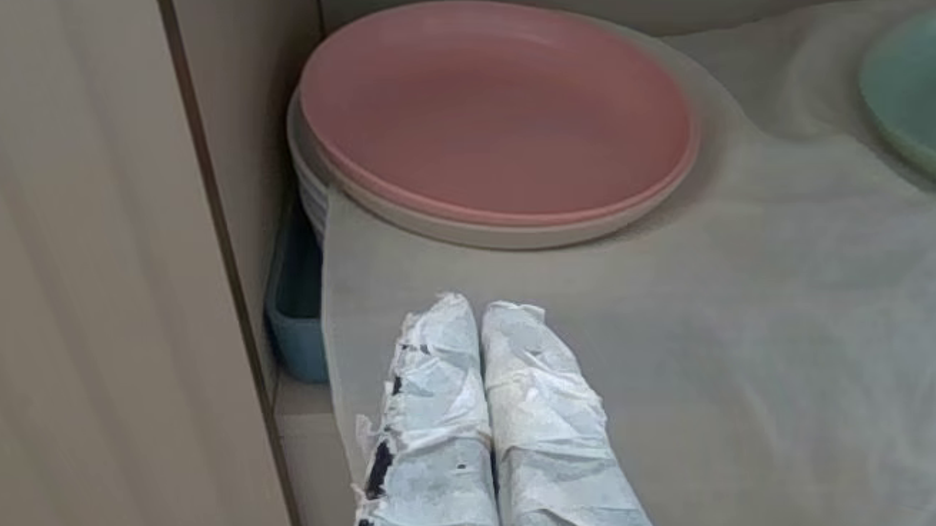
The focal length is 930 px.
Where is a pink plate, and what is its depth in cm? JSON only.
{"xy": [496, 116], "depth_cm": 47.5}
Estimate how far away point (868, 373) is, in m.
0.41
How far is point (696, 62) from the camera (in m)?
0.53
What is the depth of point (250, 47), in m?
0.41
